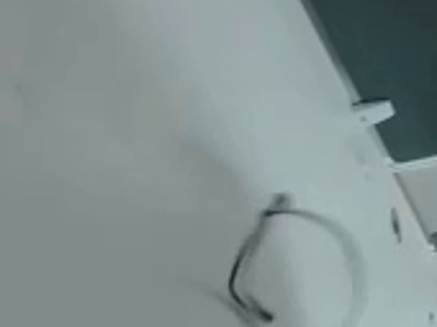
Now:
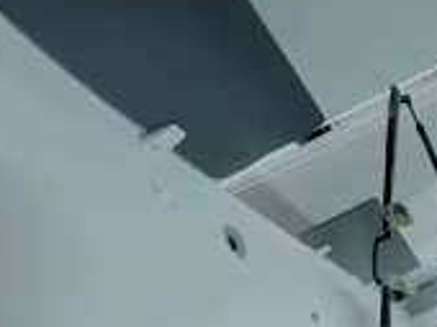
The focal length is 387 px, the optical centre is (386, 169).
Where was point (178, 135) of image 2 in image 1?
[387, 112]
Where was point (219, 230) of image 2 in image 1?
[388, 214]
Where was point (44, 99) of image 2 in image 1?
[295, 38]
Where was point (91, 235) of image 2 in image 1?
[319, 185]
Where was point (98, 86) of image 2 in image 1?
[334, 41]
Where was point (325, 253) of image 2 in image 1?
out of view
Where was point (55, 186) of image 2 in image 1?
[300, 127]
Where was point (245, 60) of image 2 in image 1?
out of view
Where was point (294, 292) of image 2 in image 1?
[421, 286]
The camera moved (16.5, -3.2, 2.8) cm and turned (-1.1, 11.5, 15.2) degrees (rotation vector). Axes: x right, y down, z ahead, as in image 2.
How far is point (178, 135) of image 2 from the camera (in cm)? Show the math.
Same point in image 1: (387, 112)
Lens distortion: too large to triangulate
Estimated depth ≈ 53.4 cm
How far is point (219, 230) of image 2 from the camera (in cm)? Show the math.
Same point in image 1: (388, 214)
Lens distortion: too large to triangulate
Estimated depth ≈ 60.8 cm
